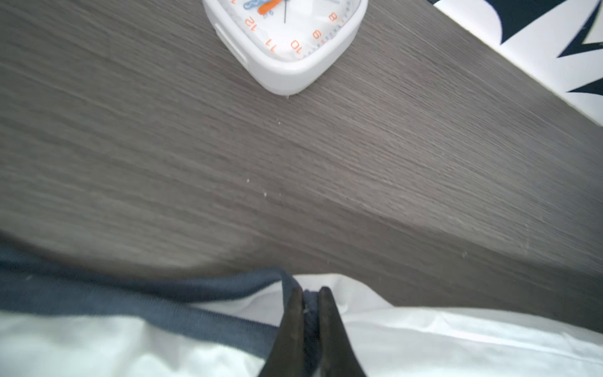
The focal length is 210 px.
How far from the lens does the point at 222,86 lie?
0.496ft

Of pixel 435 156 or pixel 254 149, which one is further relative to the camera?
pixel 435 156

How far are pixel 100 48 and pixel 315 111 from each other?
5.72 inches

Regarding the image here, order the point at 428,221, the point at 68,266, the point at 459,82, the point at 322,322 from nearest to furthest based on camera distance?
the point at 322,322
the point at 68,266
the point at 428,221
the point at 459,82

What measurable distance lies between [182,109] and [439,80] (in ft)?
0.759

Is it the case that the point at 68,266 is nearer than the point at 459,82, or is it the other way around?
the point at 68,266

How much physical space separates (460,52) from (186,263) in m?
0.312

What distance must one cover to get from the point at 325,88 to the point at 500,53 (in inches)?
9.20

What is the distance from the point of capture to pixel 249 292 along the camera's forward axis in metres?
0.140

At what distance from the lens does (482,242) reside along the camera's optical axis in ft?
0.642

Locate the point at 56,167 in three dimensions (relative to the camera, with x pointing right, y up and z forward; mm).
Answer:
(-141, 12, 125)

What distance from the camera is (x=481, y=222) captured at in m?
0.198

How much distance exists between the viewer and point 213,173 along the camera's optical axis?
145 millimetres

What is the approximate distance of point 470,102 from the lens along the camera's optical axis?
21.2 cm

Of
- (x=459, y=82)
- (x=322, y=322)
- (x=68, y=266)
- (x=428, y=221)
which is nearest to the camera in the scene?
(x=322, y=322)

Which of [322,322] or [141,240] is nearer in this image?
[322,322]

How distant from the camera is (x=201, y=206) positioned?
0.141 metres

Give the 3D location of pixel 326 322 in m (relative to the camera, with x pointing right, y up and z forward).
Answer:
(0.009, -0.042, 0.072)

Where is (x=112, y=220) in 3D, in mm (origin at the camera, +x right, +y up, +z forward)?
(-113, -18, 129)

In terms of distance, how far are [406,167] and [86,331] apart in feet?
0.768

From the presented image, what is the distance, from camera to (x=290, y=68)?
129mm

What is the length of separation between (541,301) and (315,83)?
29.5 cm

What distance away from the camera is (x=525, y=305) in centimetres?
20.1
